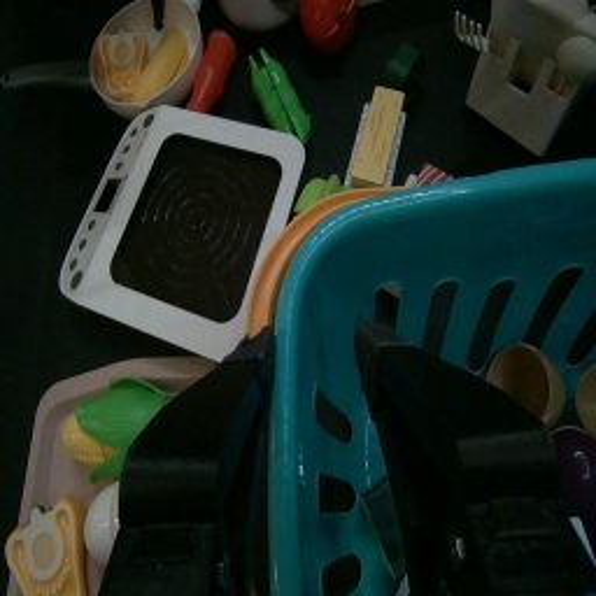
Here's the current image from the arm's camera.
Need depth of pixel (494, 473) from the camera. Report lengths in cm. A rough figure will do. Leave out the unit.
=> 6
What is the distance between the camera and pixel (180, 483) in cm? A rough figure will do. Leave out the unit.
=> 6
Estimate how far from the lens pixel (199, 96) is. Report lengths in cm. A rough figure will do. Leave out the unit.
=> 38
